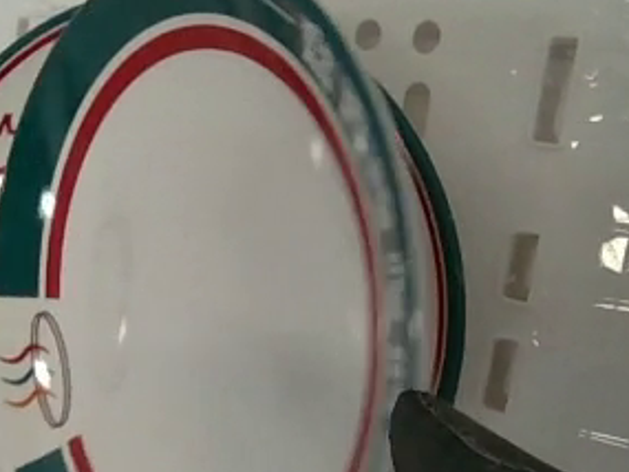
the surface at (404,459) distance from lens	14.5 cm
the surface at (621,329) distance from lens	24.4 cm
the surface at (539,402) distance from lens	25.2 cm
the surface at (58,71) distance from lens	26.6 cm
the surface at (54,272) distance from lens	26.8 cm
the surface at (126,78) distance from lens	25.2 cm
